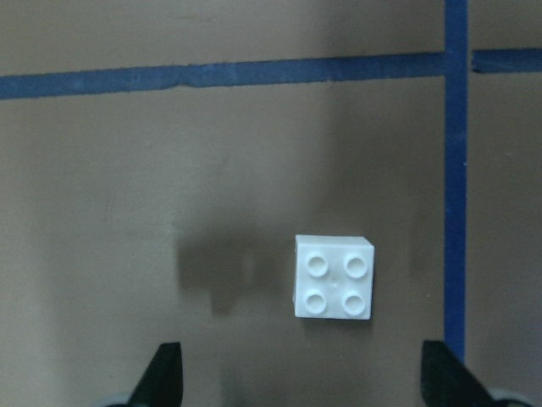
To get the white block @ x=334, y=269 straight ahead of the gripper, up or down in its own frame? Up
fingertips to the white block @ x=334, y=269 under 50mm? Yes
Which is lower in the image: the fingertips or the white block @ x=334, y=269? The fingertips
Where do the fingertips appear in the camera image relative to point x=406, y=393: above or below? Above
